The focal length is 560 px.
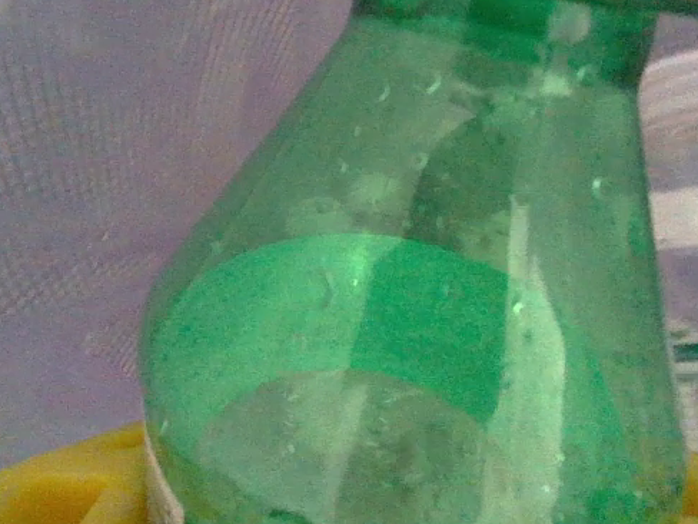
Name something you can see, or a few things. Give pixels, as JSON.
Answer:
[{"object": "green bottle", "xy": [439, 319]}]

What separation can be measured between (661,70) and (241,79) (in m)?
0.121

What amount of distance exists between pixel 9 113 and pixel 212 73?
55 millimetres

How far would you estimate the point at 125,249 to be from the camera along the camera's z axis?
0.492 ft

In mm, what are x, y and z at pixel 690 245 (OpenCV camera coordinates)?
(93, -5, 152)

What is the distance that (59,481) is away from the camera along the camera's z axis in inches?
2.50

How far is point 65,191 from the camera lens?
0.399 feet

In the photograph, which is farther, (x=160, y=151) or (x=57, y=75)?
(x=160, y=151)

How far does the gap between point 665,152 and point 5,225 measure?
0.168 m

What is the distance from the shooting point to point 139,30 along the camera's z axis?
0.114 m

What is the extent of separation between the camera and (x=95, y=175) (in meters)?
0.129

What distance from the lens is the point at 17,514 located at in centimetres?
6.0

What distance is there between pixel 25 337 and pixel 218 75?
7.8 centimetres

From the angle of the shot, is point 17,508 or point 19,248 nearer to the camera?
point 17,508

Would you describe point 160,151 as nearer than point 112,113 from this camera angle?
No

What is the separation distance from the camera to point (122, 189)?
141 mm

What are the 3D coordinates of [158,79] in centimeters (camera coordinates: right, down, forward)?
(-4.5, -4.3, 12.9)

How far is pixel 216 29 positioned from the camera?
0.429 feet
